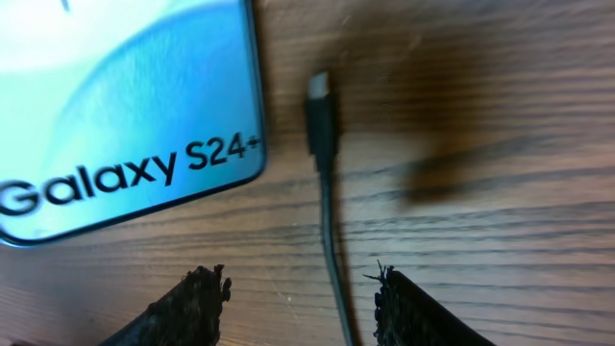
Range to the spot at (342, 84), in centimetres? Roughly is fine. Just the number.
11

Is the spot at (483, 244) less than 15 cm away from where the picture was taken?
Yes

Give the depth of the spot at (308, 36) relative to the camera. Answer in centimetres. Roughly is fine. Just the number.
10

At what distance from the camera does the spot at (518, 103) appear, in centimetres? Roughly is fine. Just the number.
9

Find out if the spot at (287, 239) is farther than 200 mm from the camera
No

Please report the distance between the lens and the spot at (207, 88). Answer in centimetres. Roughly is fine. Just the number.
9

